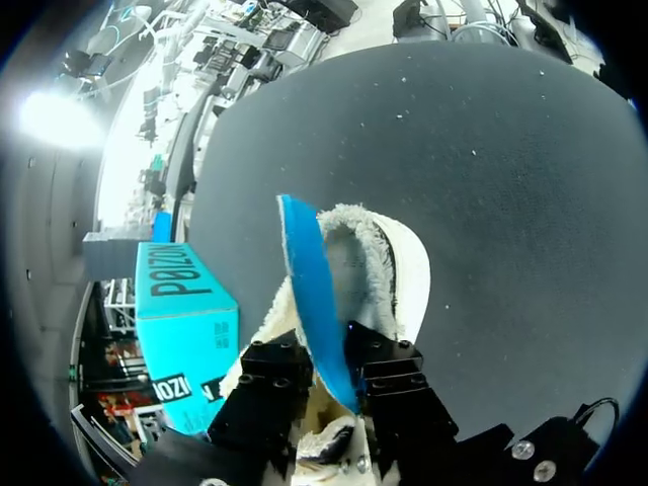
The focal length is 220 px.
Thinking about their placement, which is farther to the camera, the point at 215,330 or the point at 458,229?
the point at 215,330

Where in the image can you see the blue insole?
(306, 267)

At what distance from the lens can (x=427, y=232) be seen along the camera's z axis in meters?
0.127

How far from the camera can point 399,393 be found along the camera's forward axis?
2.43 inches

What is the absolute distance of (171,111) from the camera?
291.0cm

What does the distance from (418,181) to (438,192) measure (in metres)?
0.016

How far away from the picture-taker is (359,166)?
0.529 feet

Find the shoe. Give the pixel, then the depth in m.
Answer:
[400, 267], 0.117 m

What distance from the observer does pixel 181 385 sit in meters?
0.214

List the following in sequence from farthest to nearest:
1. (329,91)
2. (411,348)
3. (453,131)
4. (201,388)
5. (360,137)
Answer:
(201,388)
(329,91)
(360,137)
(453,131)
(411,348)

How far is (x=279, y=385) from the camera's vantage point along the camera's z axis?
0.217 feet

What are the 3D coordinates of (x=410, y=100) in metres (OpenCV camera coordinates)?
(0.063, -0.117, 0.130)

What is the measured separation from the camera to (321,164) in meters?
0.188

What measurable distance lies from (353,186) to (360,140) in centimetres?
4.2

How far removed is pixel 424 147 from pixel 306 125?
13.8cm

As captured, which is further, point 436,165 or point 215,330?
point 215,330

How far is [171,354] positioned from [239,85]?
322.3cm

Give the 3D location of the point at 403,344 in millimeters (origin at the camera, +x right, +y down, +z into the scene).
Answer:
(33, 43, 86)

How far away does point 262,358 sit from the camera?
0.076 metres
